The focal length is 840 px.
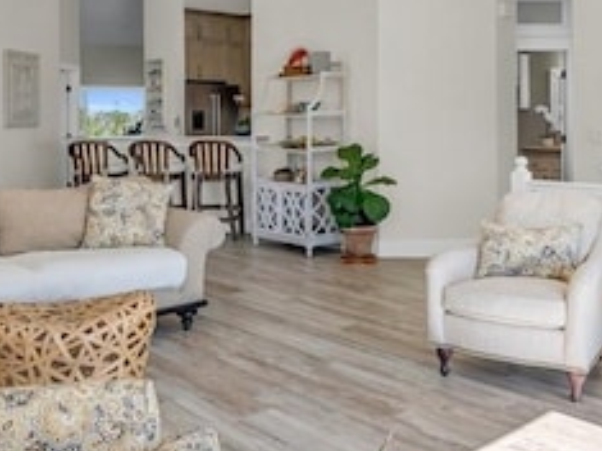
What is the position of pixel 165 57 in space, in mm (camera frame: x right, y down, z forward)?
(-1676, -2124, 10517)

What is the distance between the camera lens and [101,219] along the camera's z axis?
16.8ft

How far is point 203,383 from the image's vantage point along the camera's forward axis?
422cm

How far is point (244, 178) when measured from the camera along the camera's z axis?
8.60m

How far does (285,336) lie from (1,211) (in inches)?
72.2

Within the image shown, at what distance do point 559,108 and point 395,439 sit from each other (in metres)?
6.12

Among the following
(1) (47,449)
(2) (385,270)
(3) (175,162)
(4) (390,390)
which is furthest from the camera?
(3) (175,162)

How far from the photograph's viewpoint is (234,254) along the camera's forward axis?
749 cm

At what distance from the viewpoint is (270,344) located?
481 centimetres

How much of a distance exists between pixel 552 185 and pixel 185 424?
233cm

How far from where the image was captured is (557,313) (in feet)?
12.3

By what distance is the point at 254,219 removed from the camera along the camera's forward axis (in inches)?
312

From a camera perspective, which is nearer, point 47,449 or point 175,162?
point 47,449

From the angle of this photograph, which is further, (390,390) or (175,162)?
(175,162)

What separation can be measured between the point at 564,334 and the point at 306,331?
1.73 m

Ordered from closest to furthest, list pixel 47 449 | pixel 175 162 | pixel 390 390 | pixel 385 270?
pixel 47 449
pixel 390 390
pixel 385 270
pixel 175 162

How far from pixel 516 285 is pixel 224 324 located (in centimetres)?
197

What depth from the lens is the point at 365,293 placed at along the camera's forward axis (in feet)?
19.6

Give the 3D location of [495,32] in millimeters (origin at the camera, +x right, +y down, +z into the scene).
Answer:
(1738, -1722, 7175)

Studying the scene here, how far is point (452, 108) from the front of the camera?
7149mm

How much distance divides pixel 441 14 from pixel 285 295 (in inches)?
113

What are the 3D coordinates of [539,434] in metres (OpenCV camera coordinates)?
(0.97, 0.83, 3.44)
